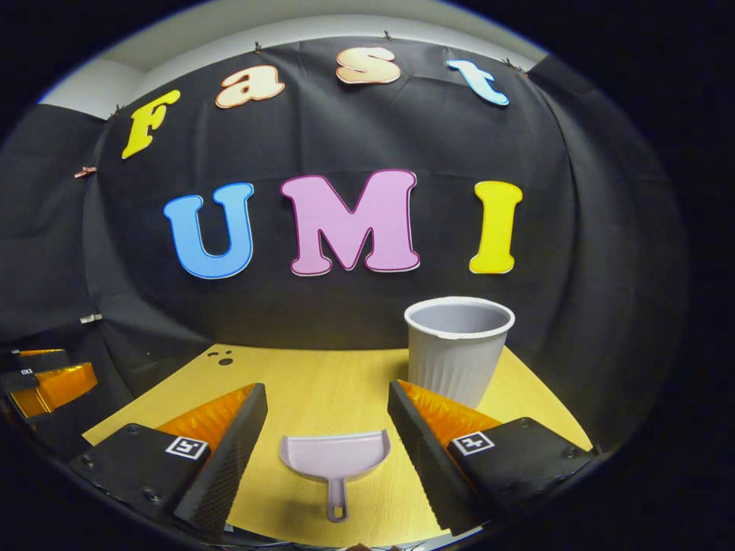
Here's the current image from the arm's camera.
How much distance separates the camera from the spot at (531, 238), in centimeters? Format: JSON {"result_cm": 56.1}
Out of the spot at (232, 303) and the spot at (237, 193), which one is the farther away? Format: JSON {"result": "spot at (232, 303)"}
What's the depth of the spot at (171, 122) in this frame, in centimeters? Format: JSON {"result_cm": 40.5}
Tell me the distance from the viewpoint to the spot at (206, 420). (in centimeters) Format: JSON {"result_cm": 7.1}
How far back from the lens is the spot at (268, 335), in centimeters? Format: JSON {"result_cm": 65.4}
